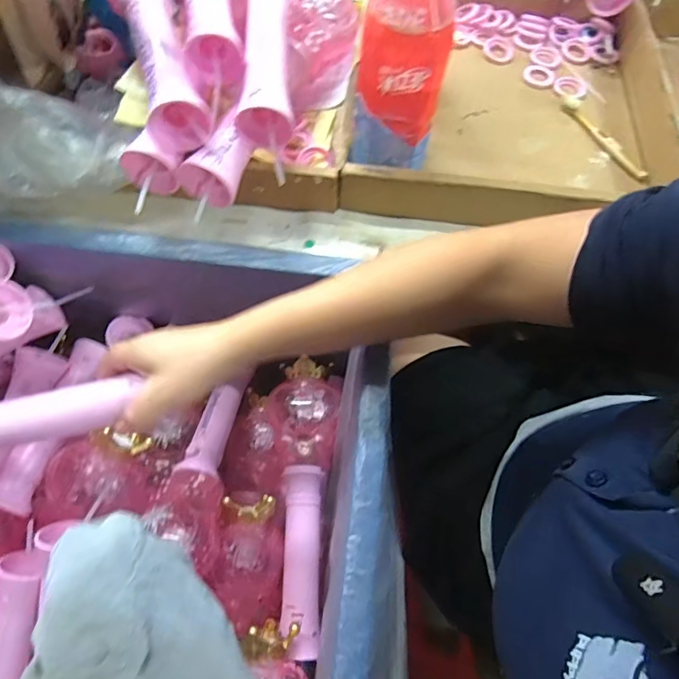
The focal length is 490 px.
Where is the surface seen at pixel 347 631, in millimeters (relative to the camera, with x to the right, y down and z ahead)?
(6, 198, 330)

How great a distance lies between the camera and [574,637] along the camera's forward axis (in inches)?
9.24

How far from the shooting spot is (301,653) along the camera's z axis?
46.0cm

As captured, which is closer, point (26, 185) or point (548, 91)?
point (26, 185)

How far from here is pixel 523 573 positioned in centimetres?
29.4

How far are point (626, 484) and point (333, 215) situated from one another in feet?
1.150

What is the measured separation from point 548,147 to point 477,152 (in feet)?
0.271

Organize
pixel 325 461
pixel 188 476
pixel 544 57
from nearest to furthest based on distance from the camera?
1. pixel 188 476
2. pixel 325 461
3. pixel 544 57

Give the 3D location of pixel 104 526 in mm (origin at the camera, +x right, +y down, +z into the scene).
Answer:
(-168, 133, 347)

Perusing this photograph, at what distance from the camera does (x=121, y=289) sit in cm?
51.0

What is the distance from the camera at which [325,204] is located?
1.585ft

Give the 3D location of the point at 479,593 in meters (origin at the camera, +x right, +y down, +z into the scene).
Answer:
(0.137, 0.248, 0.475)

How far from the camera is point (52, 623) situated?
285mm

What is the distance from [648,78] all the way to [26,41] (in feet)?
2.160

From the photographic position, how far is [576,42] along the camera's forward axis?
2.085 feet

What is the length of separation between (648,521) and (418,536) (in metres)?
0.322

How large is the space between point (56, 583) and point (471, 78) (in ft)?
2.147

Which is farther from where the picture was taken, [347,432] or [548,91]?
[548,91]

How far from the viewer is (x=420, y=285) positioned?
350 millimetres

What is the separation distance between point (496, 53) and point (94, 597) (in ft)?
2.325

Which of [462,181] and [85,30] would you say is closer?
[462,181]

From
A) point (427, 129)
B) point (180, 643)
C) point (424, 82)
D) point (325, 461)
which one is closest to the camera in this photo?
point (180, 643)

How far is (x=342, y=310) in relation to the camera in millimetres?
358
